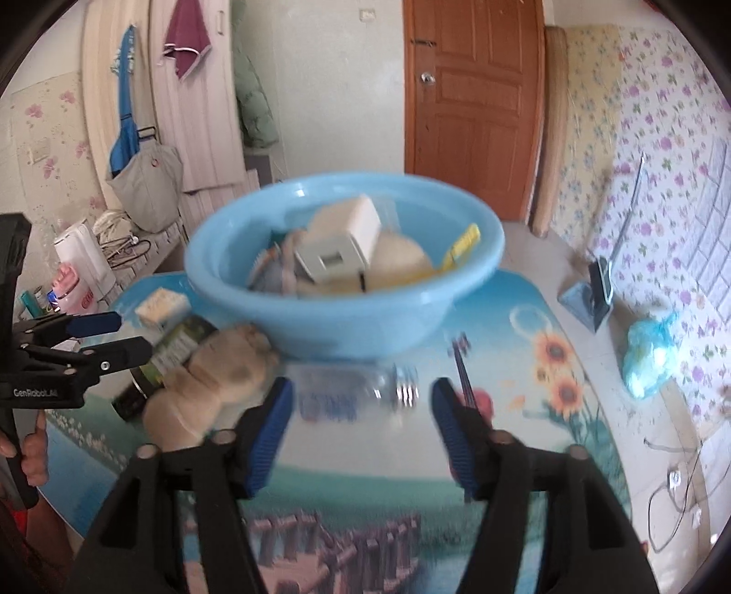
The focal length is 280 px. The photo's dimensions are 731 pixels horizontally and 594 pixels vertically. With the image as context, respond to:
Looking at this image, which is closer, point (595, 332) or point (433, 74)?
point (595, 332)

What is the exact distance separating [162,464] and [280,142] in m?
1.68

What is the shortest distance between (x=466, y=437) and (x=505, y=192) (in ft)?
6.32

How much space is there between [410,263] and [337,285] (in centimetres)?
4.6

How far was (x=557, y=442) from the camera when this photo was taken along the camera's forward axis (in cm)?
14.9

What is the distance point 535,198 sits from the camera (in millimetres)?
1519

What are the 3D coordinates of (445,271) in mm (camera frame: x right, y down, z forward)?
(50, -22, 162)

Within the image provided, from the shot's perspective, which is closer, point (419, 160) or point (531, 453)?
point (531, 453)

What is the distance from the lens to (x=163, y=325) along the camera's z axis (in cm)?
24.0

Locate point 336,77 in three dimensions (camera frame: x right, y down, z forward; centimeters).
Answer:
(-13.3, -123.1, 111.7)

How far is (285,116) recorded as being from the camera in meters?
1.25

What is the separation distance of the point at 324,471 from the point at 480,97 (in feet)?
5.90

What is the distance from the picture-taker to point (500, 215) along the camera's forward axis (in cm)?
168.5

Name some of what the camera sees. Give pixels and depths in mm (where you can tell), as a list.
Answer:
- blue plastic bag [649, 357]
- clear silvery packet [352, 393]
- cream box [162, 307]: 247 mm
- wooden door [473, 96]: 1164 mm
- beige plush toy [215, 379]: 159 mm
- dustpan [590, 297]: 1024 mm

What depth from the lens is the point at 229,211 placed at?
24.4 cm

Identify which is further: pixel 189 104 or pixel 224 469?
pixel 189 104

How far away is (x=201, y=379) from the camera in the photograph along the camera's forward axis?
0.16 m

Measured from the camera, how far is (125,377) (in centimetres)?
20.1
